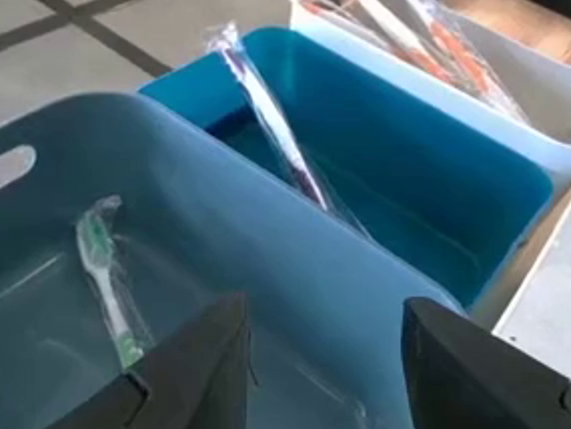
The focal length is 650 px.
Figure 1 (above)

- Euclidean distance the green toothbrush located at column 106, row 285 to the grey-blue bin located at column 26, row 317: 3.7 cm.
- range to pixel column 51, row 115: 27.4 cm.
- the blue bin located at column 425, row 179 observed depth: 37.0 cm.
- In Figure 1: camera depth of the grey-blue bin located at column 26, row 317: 28.2 cm.
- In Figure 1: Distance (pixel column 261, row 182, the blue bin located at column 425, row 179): 13.6 cm.
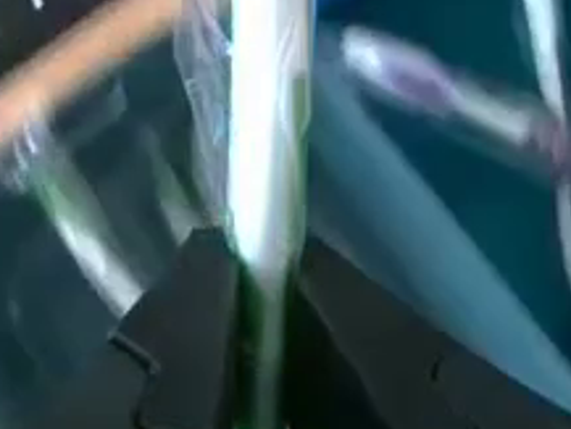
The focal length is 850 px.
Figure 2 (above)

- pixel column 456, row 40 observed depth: 30.5 cm.
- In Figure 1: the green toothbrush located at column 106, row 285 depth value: 29.4 cm.
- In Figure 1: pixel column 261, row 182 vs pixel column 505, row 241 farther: Pixel column 505, row 241.
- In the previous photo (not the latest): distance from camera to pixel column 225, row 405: 8.0 cm.
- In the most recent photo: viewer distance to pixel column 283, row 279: 9.3 cm.
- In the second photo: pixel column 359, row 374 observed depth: 7.1 cm.
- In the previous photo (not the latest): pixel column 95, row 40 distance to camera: 200.4 cm.
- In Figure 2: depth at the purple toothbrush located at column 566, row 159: 26.7 cm.
